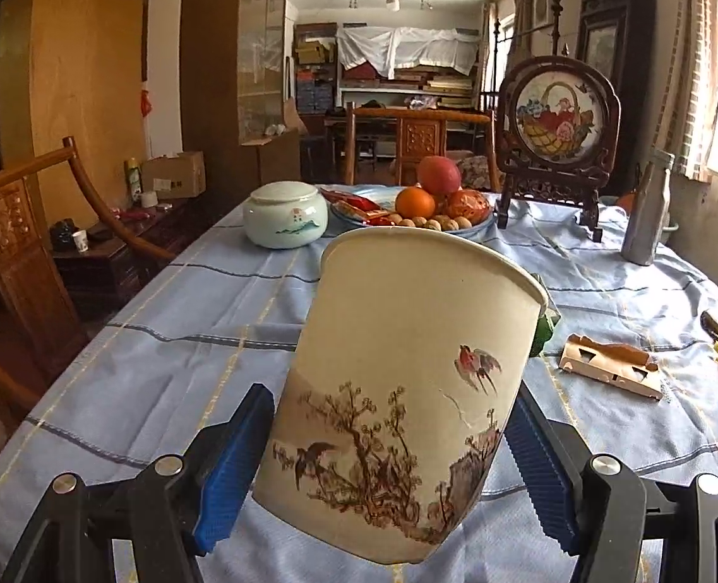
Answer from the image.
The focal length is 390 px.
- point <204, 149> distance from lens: 7.6 ft
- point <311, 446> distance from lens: 0.3 ft
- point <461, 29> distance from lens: 13.1 ft
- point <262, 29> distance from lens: 7.8 ft
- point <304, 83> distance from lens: 14.5 ft
